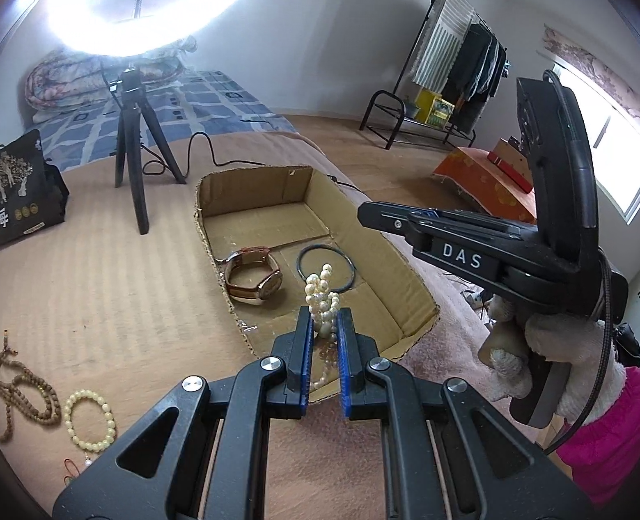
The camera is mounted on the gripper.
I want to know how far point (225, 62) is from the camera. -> Roughly 1072mm.
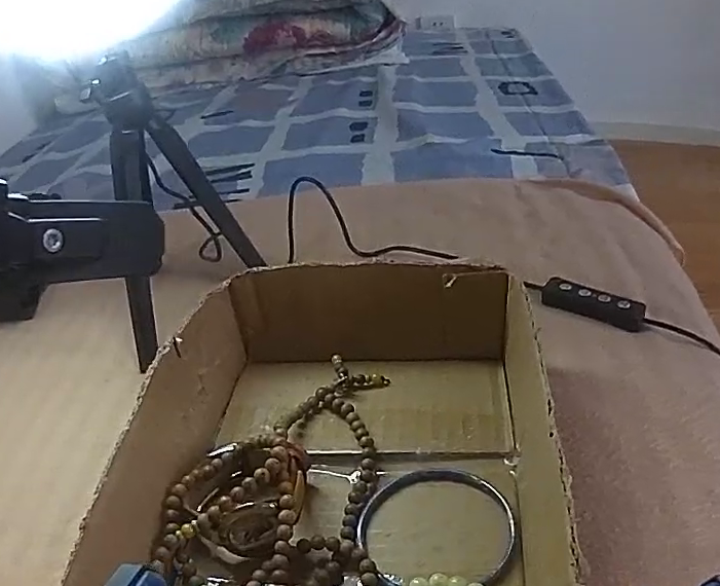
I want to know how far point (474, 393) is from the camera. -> Roughly 334mm.
